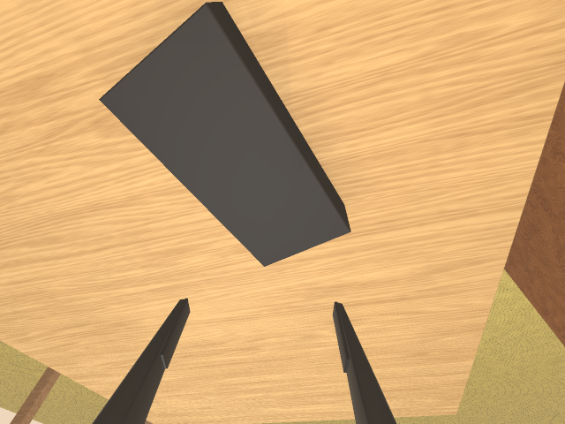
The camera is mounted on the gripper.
camera range to the spot at (20, 83) (inches): 7.6
estimated 3D distance, the spot at (497, 66) to the box at (229, 138) (inches): 7.1
less depth (the spot at (497, 66) vs the spot at (350, 412)): spot at (497, 66)
